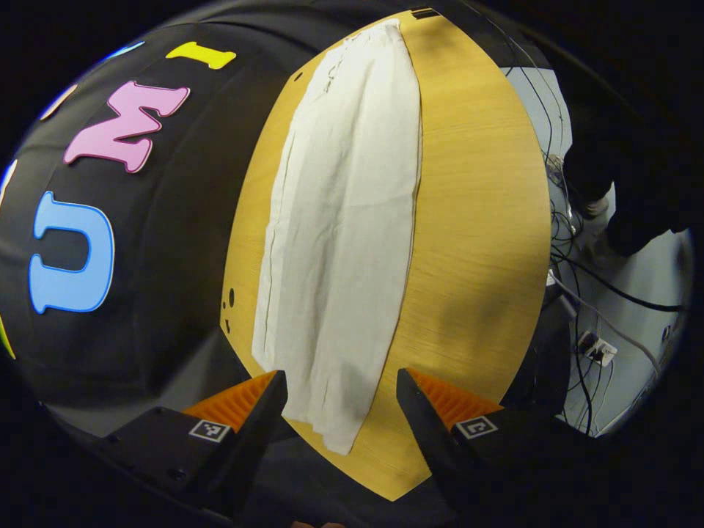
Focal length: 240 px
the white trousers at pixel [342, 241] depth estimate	9.5 in
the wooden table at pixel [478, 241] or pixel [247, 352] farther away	Pixel [247, 352]
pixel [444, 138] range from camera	6.5 in
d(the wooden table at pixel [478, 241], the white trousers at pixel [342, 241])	5.4 in
